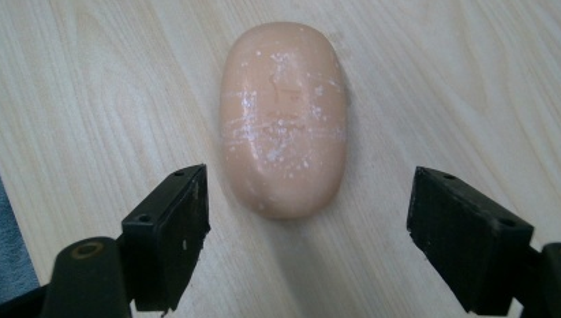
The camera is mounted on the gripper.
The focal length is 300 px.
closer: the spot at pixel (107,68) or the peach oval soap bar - the peach oval soap bar
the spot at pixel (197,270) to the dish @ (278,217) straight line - not in this picture
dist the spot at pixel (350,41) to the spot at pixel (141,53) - 11.2 cm
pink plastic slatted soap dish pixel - pink plastic slatted soap dish not visible
